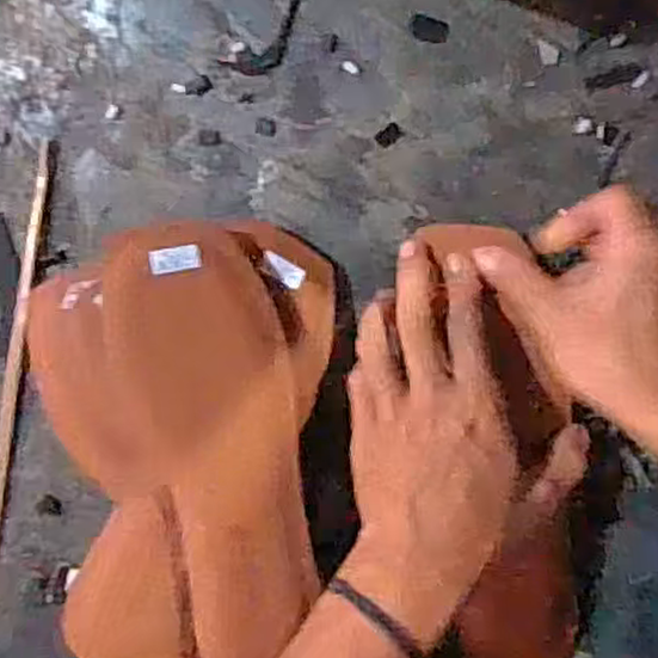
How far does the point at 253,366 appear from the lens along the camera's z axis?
443mm

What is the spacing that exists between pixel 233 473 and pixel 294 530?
0.044 m

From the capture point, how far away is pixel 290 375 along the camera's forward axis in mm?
447

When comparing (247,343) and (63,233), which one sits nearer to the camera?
(247,343)

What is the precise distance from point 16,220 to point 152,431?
0.538 feet

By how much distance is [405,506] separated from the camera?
1.311ft

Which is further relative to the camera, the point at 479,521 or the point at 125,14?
the point at 125,14

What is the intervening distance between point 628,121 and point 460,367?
0.543 ft

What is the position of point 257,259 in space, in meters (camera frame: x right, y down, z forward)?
(-0.039, -0.038, 0.452)

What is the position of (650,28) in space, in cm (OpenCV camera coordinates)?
(17.2, -16.2, 44.3)

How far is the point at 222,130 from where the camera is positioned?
475mm

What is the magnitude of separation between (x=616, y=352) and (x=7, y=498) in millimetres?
365

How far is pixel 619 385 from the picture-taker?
1.281 feet

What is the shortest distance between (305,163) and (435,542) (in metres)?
0.215

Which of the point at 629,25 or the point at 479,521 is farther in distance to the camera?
the point at 629,25

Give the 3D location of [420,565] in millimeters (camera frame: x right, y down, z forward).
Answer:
(39, 100, 382)

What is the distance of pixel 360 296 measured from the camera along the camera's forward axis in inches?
18.81

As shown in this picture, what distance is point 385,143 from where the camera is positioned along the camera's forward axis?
465 millimetres

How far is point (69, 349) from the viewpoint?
463 millimetres

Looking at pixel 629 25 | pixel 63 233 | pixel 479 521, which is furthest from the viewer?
pixel 63 233

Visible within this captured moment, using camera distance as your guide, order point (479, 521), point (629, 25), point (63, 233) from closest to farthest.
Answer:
point (479, 521) < point (629, 25) < point (63, 233)

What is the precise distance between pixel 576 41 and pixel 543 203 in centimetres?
8.9

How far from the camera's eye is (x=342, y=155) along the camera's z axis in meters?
0.470
